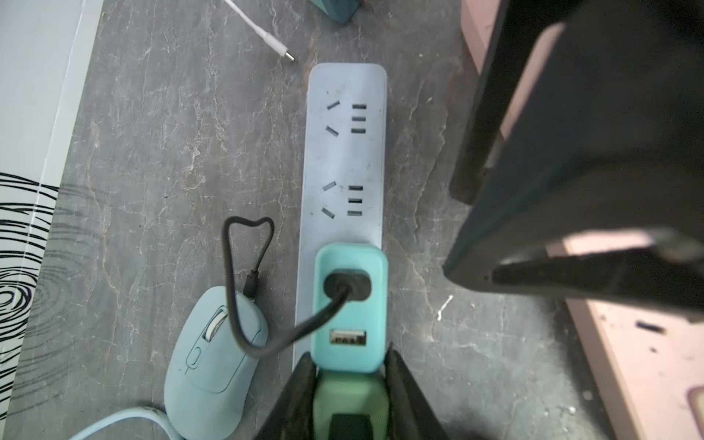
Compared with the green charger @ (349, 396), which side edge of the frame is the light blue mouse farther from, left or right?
right
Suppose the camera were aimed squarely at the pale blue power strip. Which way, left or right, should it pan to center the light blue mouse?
left
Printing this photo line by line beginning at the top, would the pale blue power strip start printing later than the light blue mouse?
no
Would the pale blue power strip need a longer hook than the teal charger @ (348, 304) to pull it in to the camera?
yes
